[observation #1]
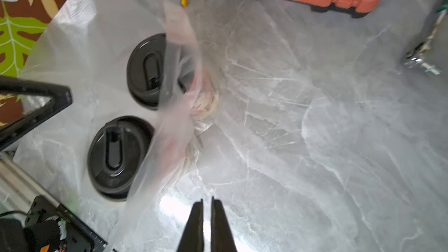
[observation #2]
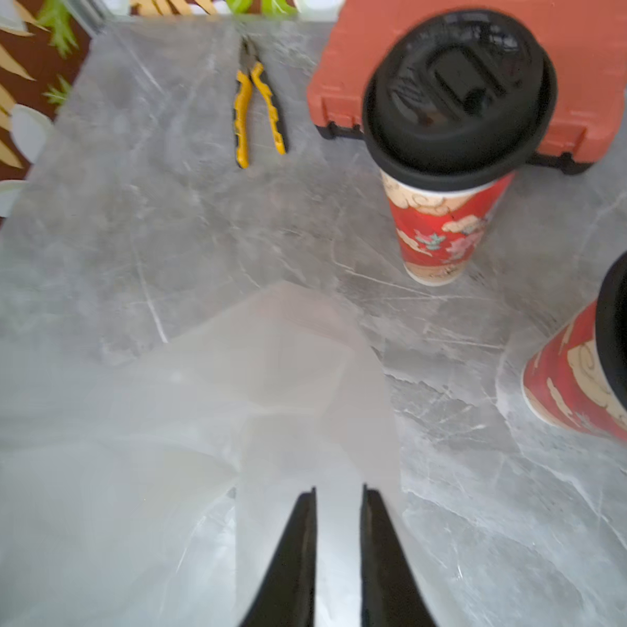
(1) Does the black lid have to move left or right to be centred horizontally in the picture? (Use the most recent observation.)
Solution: left
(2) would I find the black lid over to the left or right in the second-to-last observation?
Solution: left
